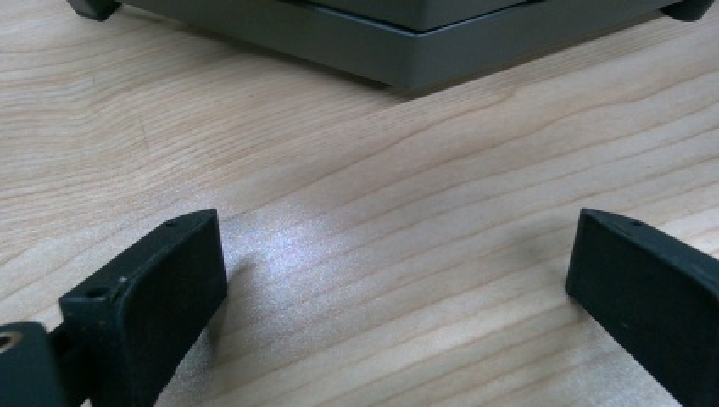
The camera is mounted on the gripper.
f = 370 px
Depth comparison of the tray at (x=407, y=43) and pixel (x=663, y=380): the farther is the tray at (x=407, y=43).
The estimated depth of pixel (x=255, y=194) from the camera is 11.3 centimeters.
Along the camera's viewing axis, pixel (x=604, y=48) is 14.3 centimeters out.
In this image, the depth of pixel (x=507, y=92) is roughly 13.2 centimeters.
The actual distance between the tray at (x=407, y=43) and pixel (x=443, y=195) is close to 4.6 centimeters.
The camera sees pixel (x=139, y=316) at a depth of 6.1 centimeters.
